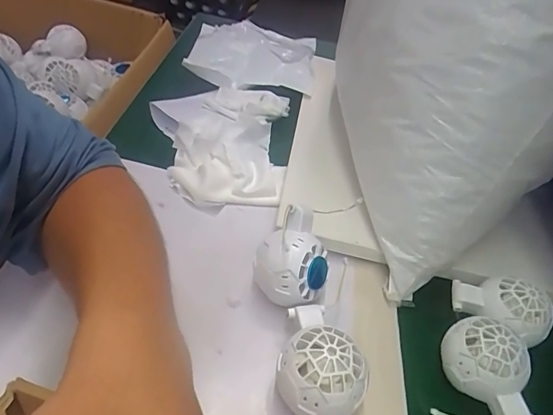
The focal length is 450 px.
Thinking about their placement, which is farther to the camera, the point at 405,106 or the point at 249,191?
the point at 249,191

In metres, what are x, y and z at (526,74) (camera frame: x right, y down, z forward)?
(0.191, -0.102, 0.340)

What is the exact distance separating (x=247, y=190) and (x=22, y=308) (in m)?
0.226

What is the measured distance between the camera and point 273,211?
470 mm

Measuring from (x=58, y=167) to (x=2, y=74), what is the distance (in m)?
0.065

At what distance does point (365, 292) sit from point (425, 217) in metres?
0.085

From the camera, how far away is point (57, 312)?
0.351 metres

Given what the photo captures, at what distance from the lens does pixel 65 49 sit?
2.530 ft

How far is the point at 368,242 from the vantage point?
1.382 ft

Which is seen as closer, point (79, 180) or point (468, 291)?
point (79, 180)

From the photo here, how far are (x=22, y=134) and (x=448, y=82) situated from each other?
1.001ft

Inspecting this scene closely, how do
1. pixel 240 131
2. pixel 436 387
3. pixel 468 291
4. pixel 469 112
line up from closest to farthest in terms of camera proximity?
pixel 469 112 < pixel 468 291 < pixel 436 387 < pixel 240 131

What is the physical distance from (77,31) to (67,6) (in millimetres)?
44

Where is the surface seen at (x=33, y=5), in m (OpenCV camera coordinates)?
(-0.413, -0.344, 0.760)

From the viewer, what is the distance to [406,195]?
1.279ft

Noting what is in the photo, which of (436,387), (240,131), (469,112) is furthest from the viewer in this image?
(240,131)

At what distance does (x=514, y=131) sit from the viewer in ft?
1.134

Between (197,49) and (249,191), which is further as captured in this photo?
(197,49)

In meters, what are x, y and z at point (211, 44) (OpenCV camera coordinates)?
(-0.109, -0.271, 0.744)

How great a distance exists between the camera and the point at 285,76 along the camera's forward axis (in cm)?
61.7

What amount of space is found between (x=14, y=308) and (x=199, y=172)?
208mm

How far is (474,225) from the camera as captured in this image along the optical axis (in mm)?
392

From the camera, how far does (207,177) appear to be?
1.547 feet
